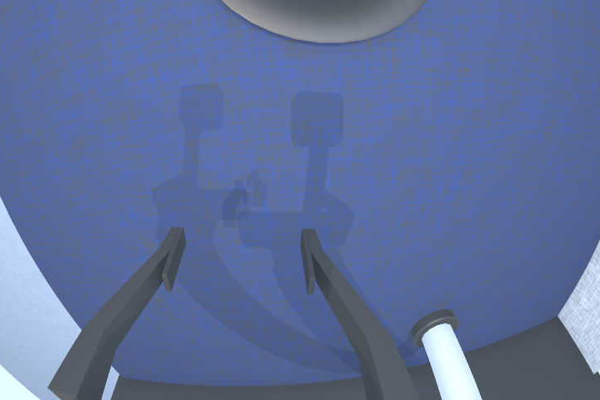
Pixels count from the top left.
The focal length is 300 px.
Where is the spot at column 147, row 330 left-right relative to the gripper fingers, and how far, in millimetres?
left 192
What translation, sideways and vertical only, points the jaws at the spot at column 292, row 25, in millimetres?
right 35 / up 103
Give me the fingertip distance to the spot at column 63, row 67. I need it in millimetres. Leave out the unit.
285
wrist camera vertical offset from the gripper axis to the spot at column 147, row 330
I need it in millimetres.
down 340
From the fingertips, how far forward (along the gripper axis) is the spot at column 292, row 25, in millimetres? Leave out the unit.
155
